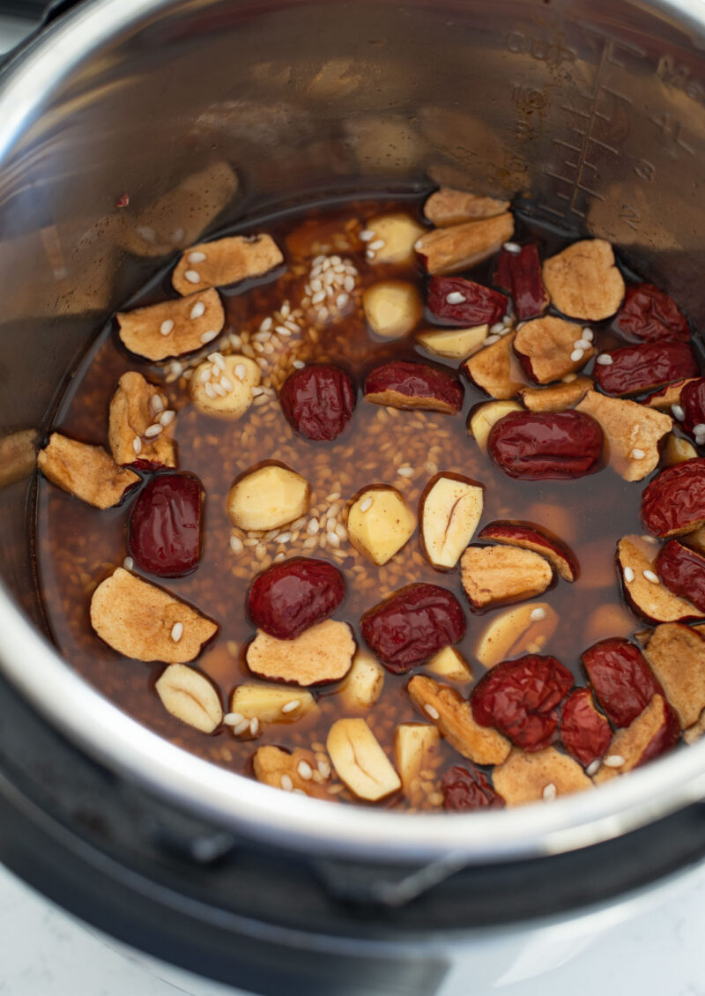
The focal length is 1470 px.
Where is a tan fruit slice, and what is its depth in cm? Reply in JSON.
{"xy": [147, 620], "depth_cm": 43.9}
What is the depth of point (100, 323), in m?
0.486
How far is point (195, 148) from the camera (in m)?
0.469
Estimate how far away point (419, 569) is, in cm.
44.7
